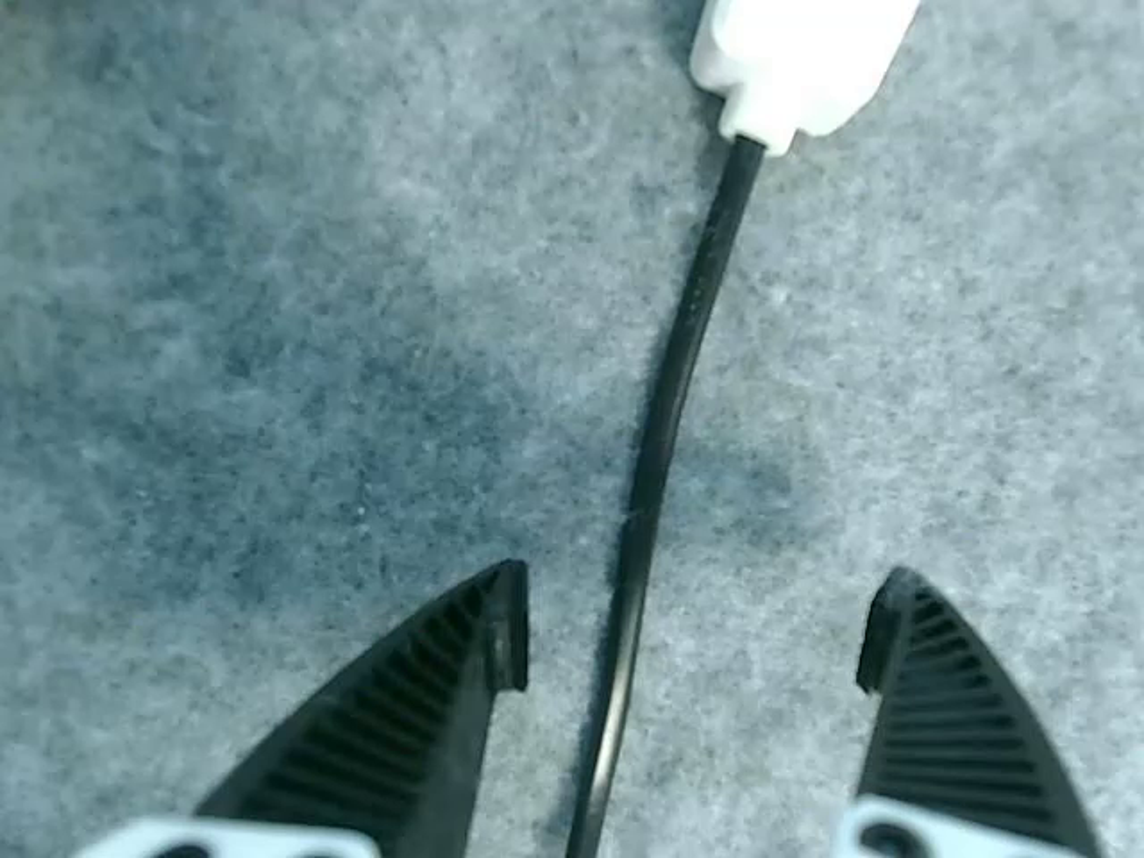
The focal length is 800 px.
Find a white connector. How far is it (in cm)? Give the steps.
Pixel: (796, 63)
Edges: (694, 77), (883, 77)
Size in pixels = 883 - 694 = 189 px
Real size: about 2.9 cm
Distance = focal length * real size / size in pixels = 800 * 2.9 / 189 = 12.3 cm
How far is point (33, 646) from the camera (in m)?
0.125
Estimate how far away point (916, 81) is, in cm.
13.9
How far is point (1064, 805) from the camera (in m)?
0.076
